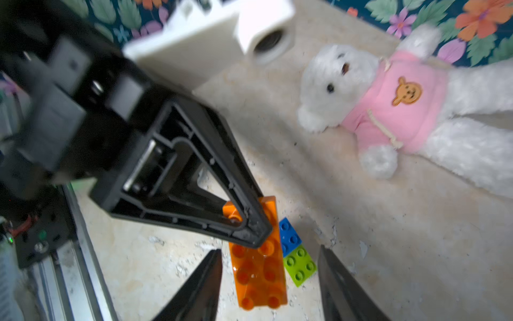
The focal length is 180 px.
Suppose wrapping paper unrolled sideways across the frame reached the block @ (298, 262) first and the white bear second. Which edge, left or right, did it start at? left
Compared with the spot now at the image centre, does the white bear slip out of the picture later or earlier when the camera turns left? earlier
